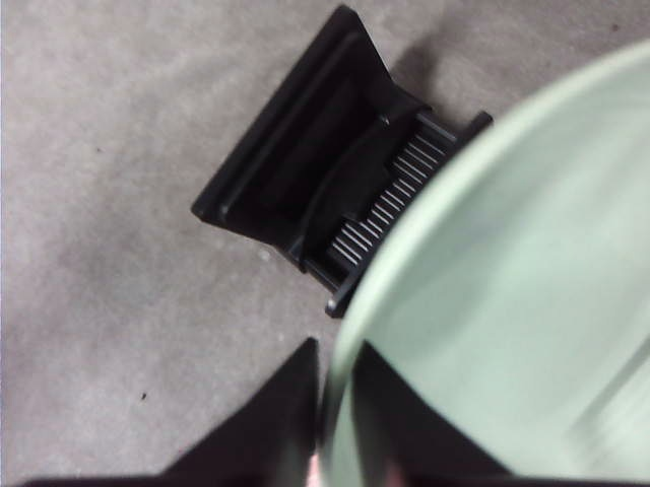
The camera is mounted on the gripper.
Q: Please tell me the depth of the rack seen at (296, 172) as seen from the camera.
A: 0.224 m
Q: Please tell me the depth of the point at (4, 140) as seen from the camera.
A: 0.364 m
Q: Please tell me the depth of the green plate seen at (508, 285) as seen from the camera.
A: 0.151 m
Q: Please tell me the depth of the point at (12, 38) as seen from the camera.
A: 0.376 m
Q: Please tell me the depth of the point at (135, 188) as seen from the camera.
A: 0.318 m
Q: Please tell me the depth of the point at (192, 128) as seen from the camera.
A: 0.308 m
